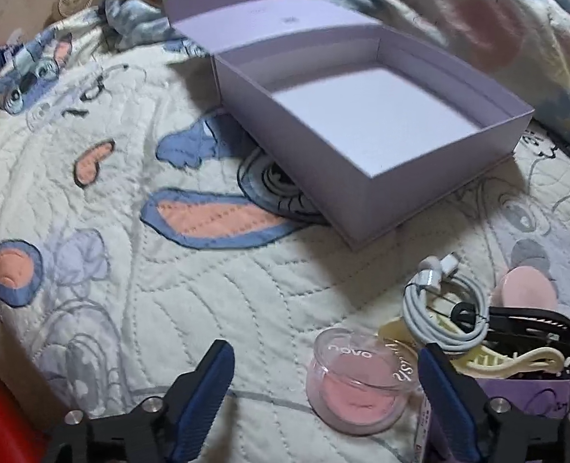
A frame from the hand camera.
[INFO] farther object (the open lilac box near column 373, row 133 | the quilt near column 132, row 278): open lilac box
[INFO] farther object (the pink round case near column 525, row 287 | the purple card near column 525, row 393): pink round case
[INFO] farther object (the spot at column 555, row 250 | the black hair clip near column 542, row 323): spot at column 555, row 250
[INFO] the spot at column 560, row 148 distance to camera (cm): 26.2
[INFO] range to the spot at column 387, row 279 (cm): 16.7
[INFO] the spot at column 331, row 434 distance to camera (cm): 11.2
